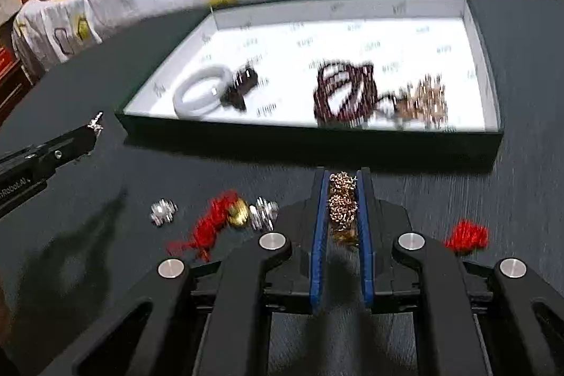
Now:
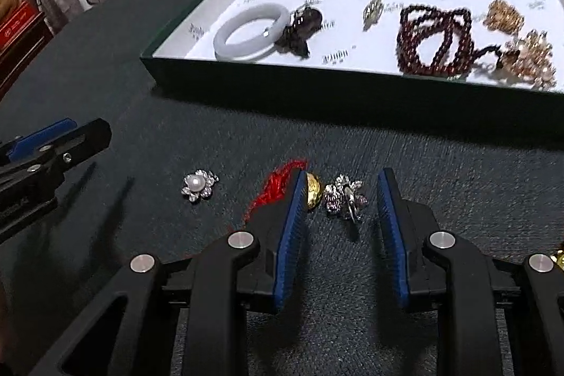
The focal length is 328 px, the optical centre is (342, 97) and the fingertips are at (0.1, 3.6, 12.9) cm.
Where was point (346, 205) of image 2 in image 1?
[265, 222]
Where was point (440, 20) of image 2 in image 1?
[352, 73]
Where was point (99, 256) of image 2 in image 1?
[92, 269]
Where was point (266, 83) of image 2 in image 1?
[212, 133]
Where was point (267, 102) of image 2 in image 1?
[214, 148]
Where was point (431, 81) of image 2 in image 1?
[337, 127]
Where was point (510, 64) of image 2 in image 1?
[403, 107]
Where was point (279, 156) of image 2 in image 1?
[221, 188]
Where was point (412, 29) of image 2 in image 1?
[327, 84]
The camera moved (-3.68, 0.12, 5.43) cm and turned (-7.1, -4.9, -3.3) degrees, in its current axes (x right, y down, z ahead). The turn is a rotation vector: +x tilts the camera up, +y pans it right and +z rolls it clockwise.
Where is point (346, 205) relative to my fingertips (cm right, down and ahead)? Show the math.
In image 1: (265, 222)
Lens distortion: too large to triangulate
Estimated depth: about 14.7 cm
Right of the camera: about 0.2 cm
Down from the camera: about 5.0 cm
From the fingertips = (right, down, depth) - fingertips = (0.2, 5.0, 14.7) - (0.1, 3.6, 12.9) = (0.1, 1.4, 1.8) cm
Would the fingertips close on that exact spot? maybe
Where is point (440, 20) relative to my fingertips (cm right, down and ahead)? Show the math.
In image 1: (352, 73)
Lens distortion: too large to triangulate
Estimated depth: about 23.1 cm
Right of the camera: about 7.3 cm
Down from the camera: about -5.7 cm
From the fingertips = (right, down, depth) - fingertips = (7.3, -5.7, 23.1) - (0.1, 3.6, 12.9) = (7.2, -9.3, 10.2) cm
Would the fingertips close on that exact spot? no
